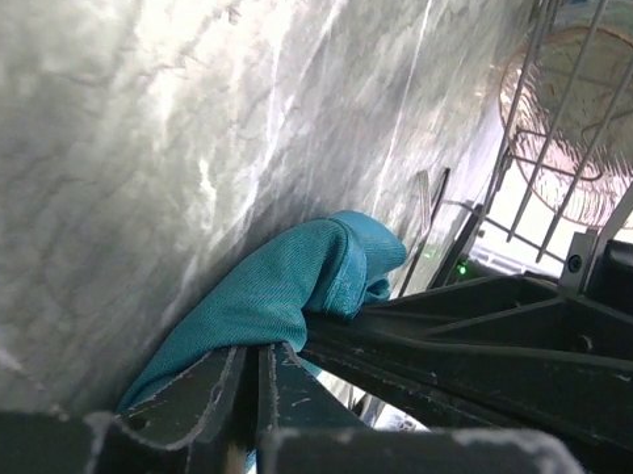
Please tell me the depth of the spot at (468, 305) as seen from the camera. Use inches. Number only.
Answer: 6.6
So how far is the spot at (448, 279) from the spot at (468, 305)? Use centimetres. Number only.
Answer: 38.4
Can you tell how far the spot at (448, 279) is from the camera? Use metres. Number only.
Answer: 0.540
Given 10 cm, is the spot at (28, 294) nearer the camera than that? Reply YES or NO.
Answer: YES
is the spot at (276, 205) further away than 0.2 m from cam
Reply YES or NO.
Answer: NO
